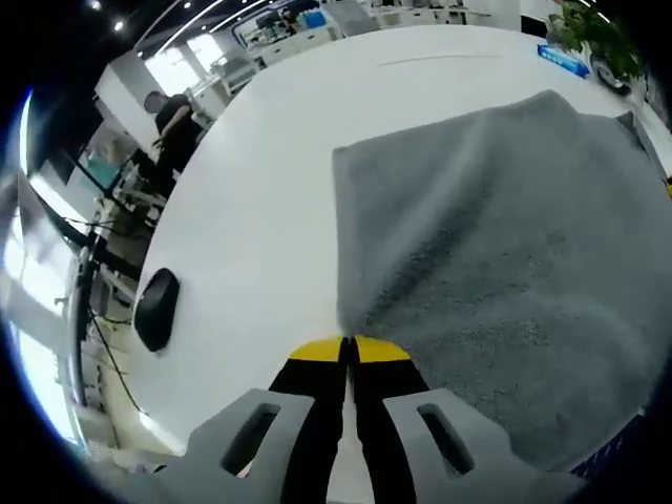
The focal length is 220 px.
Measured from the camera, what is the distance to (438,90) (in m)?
0.232

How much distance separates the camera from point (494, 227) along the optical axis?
124mm

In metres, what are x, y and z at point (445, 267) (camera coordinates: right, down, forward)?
(0.062, 0.013, 0.126)

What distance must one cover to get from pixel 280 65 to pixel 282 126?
71.5 cm

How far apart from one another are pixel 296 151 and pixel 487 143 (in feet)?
0.686

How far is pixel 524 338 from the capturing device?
8.7cm

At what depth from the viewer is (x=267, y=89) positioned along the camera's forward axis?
1.623 ft

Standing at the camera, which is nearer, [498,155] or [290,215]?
[498,155]

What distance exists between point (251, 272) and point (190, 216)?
0.193m

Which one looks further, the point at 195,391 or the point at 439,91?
the point at 439,91

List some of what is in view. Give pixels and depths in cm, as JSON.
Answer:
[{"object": "grey towel", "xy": [494, 251], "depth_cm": 11.7}, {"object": "white table", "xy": [264, 189], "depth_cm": 23.4}]

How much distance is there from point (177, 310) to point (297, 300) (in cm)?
16.7

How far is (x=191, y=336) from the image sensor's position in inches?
6.80

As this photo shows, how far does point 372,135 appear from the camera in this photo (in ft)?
0.715

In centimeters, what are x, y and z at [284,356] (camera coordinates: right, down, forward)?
(-4.2, 7.8, 13.8)

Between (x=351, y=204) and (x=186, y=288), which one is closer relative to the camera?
(x=351, y=204)

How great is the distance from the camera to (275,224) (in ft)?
0.655

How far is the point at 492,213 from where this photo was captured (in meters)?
0.128
